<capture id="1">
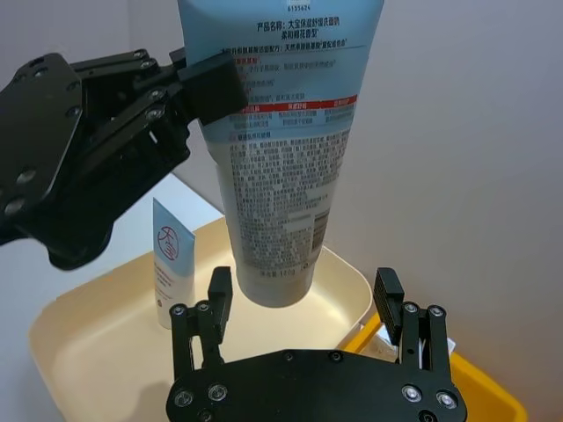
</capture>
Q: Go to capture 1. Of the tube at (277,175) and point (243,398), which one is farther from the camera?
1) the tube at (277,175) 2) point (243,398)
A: 1)
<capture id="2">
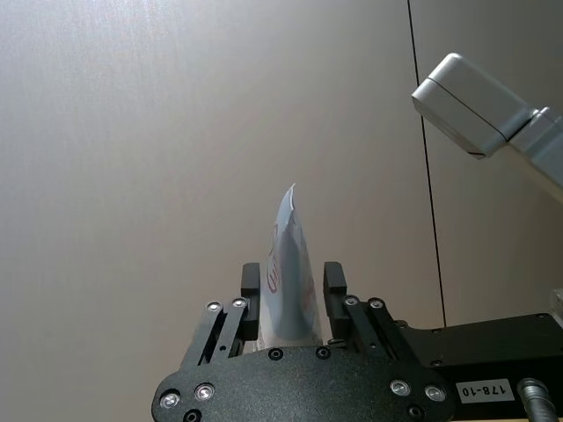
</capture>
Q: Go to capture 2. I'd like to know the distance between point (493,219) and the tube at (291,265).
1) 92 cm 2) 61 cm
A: 2)
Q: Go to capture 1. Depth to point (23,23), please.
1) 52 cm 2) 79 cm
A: 1)
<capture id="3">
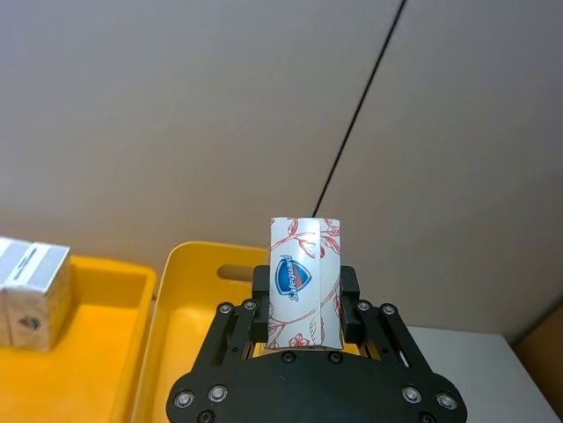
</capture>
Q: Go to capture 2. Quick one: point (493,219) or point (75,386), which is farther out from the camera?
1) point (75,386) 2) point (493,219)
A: 2)
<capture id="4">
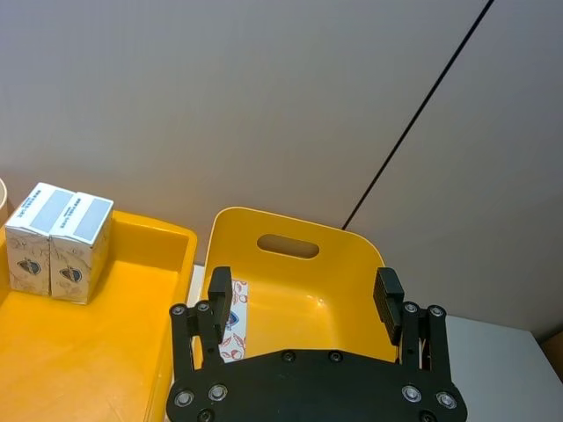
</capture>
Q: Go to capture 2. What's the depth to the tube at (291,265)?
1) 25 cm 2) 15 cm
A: 2)
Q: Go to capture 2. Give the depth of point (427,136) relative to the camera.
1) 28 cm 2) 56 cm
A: 2)
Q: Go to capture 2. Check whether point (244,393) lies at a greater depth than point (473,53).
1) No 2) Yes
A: 1)
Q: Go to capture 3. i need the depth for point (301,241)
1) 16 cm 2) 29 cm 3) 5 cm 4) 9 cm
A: 1)
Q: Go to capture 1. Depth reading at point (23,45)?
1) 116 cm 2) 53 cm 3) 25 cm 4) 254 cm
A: 2)
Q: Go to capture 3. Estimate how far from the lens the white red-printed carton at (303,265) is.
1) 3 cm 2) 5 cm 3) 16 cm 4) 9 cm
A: 3)
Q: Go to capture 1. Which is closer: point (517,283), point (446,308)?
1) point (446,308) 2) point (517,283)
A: 2)
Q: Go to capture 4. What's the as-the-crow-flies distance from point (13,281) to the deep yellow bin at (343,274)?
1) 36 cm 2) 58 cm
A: 1)
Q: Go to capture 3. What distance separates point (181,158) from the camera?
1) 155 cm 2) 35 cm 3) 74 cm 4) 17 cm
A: 2)
